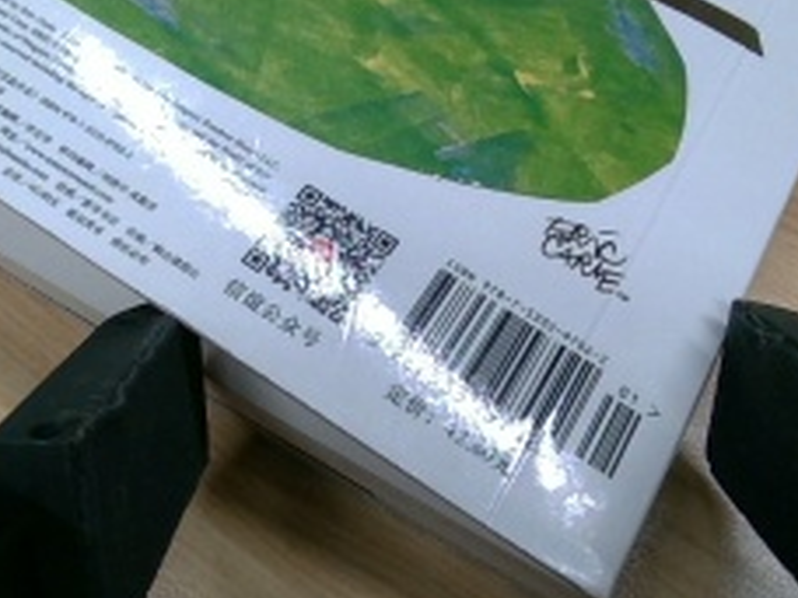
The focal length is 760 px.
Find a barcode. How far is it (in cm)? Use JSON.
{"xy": [533, 375], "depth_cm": 9.7}
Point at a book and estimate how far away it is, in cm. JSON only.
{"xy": [407, 134], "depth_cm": 9.7}
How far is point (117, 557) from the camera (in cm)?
6.7
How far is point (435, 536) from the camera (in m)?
0.102
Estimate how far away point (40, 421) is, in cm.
6.4
